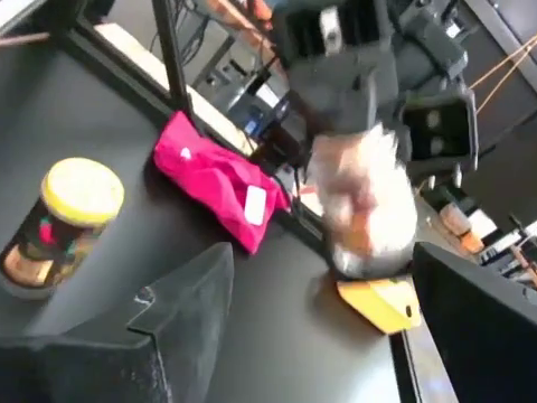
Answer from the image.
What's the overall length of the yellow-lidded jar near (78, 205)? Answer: 12.1 cm
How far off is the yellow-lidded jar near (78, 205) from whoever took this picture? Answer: 23.7 cm
